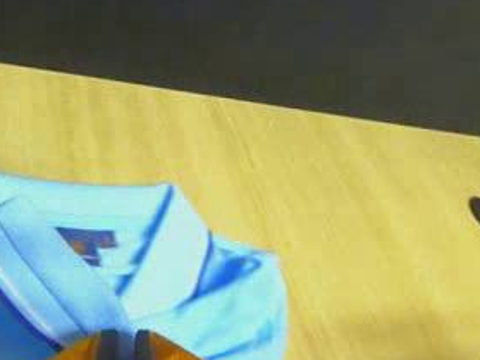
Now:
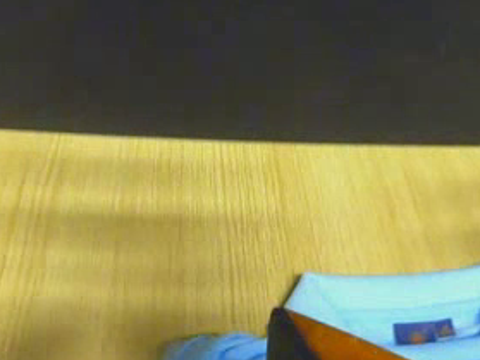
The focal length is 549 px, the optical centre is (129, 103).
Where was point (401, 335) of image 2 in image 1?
[61, 238]
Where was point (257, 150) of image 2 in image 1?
out of view
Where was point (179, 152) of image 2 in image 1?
out of view
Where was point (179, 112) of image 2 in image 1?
out of view
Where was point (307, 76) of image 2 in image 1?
out of view
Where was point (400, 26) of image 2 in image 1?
out of view
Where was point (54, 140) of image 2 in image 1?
out of view
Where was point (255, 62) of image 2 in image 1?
out of view
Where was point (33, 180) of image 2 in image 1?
out of view
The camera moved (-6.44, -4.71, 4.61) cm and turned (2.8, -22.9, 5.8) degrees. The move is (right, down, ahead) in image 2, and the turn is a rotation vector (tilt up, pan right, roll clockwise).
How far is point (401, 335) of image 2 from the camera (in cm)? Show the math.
Same point in image 1: (61, 238)
Lens distortion: too large to triangulate
Estimated depth ≈ 26.0 cm
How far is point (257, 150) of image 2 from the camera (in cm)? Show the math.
Same point in image 1: out of view, so can't triangulate
Estimated depth ≈ 39.6 cm
